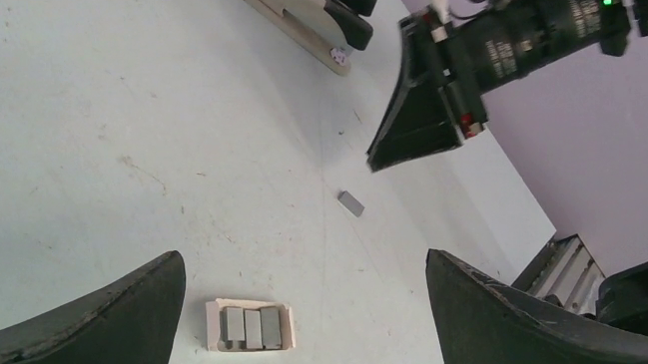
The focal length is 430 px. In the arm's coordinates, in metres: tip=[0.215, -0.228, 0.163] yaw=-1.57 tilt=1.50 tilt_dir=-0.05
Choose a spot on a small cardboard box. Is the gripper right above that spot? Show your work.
Small cardboard box: at (215, 305)
Going straight down, the gripper lands at: (160, 362)
Gap right in the picture ≈ 0.023 m
Gap up in the picture ≈ 0.035 m
Picture right, in the arm's axes = (cos(yaw), sin(yaw)) = (cos(-1.57), sin(-1.57)) = (0.001, -1.000)
Picture up, in the arm's axes = (-sin(yaw), cos(yaw)) = (1.000, 0.001)
Move = gap right * picture right + gap up * picture up = 0.023 * (0.001, -1.000) + 0.035 * (1.000, 0.001) = (0.035, -0.023) m
Target = tip + move = (0.215, -0.228) + (0.035, -0.023) = (0.250, -0.251) m
Distance to move = sqrt(0.035^2 + (-0.023)^2) = 0.042 m
Lined up (within 0.02 m)? 0.042 >= 0.02, so no
